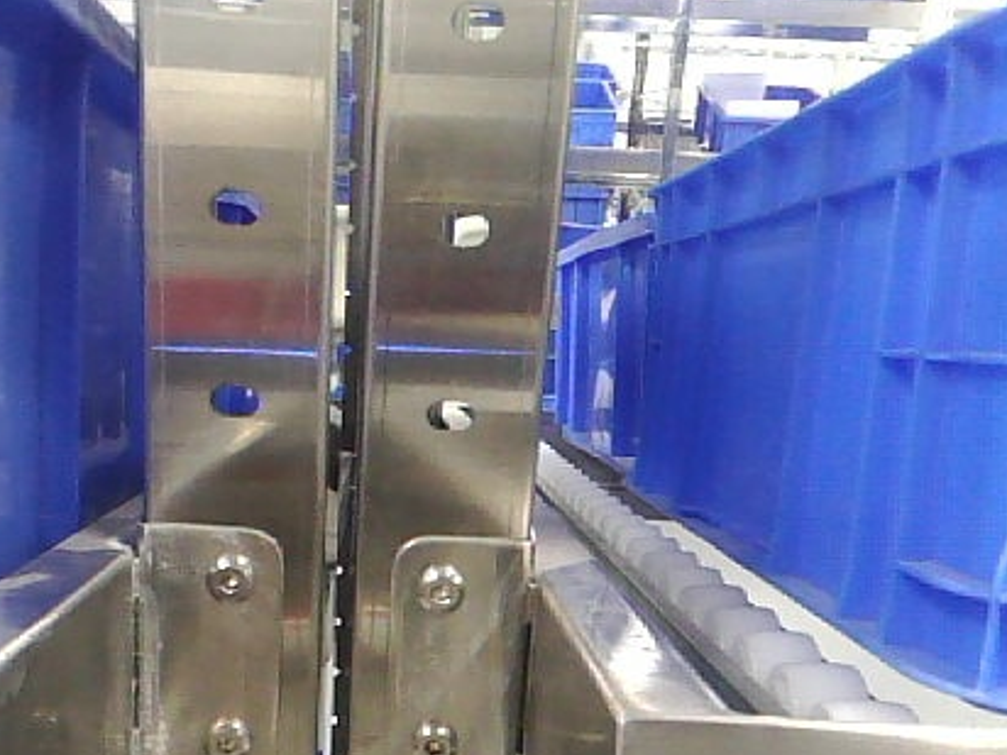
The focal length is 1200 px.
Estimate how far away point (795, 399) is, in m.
0.411
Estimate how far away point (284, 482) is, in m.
0.314
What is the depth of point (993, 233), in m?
0.276
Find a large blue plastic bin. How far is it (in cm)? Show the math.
Location: (910, 389)
Endpoints: (904, 59), (904, 665)
Size in pixels = 665 - 59 = 606 px
Physical size ≈ 16.7 cm
Depth = focal length × physical size / size in pixels = 1200 × 16.7 / 606 = 33.1 cm
